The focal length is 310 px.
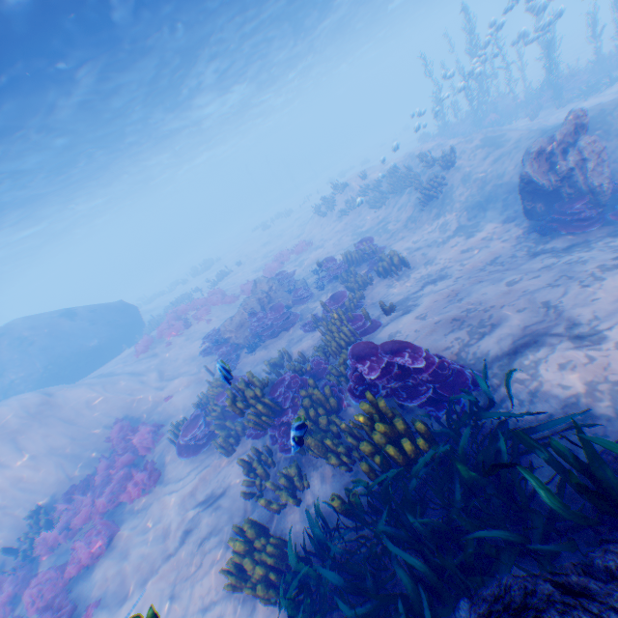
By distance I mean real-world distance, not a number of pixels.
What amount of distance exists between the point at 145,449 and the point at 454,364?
11.3 meters

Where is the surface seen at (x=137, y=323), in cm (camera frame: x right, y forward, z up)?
(-1373, 2475, -120)

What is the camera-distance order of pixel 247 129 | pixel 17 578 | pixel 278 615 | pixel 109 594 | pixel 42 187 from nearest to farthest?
pixel 278 615 < pixel 109 594 < pixel 17 578 < pixel 42 187 < pixel 247 129

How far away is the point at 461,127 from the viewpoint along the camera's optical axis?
25.6m

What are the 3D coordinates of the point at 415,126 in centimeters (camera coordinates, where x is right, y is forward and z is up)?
(647, 1875, 1104)

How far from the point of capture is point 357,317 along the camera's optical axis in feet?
31.4

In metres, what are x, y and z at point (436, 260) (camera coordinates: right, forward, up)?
(4.93, 11.91, 1.88)

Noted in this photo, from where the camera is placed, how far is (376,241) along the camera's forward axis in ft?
54.9

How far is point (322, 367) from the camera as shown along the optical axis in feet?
30.2

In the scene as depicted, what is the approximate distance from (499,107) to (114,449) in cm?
3471

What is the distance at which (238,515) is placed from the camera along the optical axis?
710 centimetres

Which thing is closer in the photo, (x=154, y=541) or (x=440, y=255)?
(x=154, y=541)

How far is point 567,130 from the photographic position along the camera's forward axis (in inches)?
341

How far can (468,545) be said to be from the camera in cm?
327

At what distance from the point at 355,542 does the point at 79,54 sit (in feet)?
57.9

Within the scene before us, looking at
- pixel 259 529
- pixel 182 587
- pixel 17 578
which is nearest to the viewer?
pixel 259 529

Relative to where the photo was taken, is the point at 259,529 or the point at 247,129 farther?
the point at 247,129

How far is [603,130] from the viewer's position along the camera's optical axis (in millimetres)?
9906

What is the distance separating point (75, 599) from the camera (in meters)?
7.76

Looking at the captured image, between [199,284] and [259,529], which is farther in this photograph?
[199,284]

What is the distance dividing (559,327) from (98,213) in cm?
5289

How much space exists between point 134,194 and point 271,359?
46.5 m

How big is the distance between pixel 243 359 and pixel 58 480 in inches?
308
